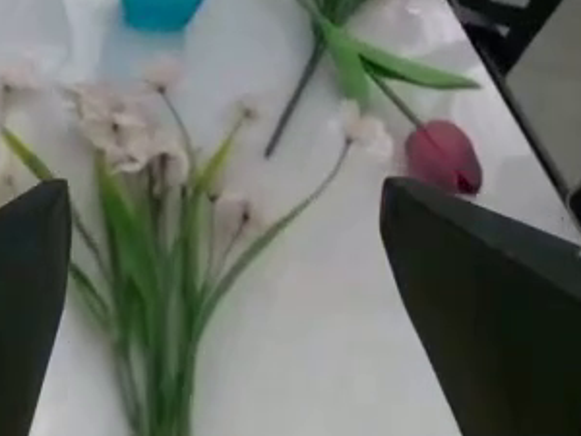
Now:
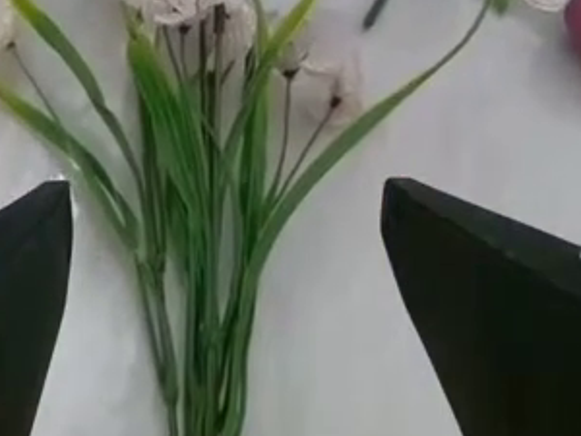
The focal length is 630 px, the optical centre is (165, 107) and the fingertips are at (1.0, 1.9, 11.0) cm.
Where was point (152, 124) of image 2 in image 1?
[116, 238]
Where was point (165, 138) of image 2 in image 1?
[126, 250]
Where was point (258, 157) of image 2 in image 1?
[194, 262]
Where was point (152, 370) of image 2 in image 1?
[125, 420]
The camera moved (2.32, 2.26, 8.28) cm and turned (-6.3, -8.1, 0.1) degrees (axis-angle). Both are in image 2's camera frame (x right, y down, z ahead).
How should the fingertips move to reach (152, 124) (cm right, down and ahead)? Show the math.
In image 1: (116, 238)
Lens distortion: small
Without the rotation = (116, 238) rotated by (6.3, 8.1, -0.1) degrees = (206, 167)
Shift in x = 206 − 152 = 54 px
Pixels from centre = 206 − 165 = 41 px
Depth = (focal length × move right − pixels from centre × move ahead) ÷ shift = (630 × 2.32 − 41 × 8.28) ÷ 54 = (1461.6 − 339.48) ÷ 54 = 1122.12 ÷ 54 = 20.8 cm
Right of the camera = (x − centre x) × depth ÷ focal length = (152 − 165) × 20.8 ÷ 630 = -0.4 cm
Down from the camera = (y − centre y) × depth ÷ focal length = (124 − 107) × 20.8 ÷ 630 = 0.6 cm
Offset = (right, down, depth) − fingertips = (-0.4, 0.6, 20.8) − (1.0, 1.9, 11.0) = (-1.4, -1.3, 9.8) cm
Between the fingers? no
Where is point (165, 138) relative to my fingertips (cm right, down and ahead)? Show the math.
In image 1: (126, 250)
Lens distortion: small
Without the rotation = (126, 250) rotated by (6.3, 8.1, -0.1) degrees = (215, 179)
Shift in x = 215 − 165 = 50 px
Pixels from centre = 215 − 165 = 50 px
Depth = (focal length × move right − pixels from centre × move ahead) ÷ shift = (630 × 2.32 − 50 × 8.28) ÷ 50 = (1461.6 − 414) ÷ 50 = 1047.6 ÷ 50 = 21.0 cm
Right of the camera = (x − centre x) × depth ÷ focal length = (165 − 165) × 21.0 ÷ 630 = 0.0 cm
Down from the camera = (y − centre y) × depth ÷ focal length = (138 − 107) × 21.0 ÷ 630 = 1.0 cm
Offset = (right, down, depth) − fingertips = (0.0, 1.0, 21.0) − (1.0, 1.9, 11.0) = (-1.0, -0.9, 10.0) cm
Between the fingers? no
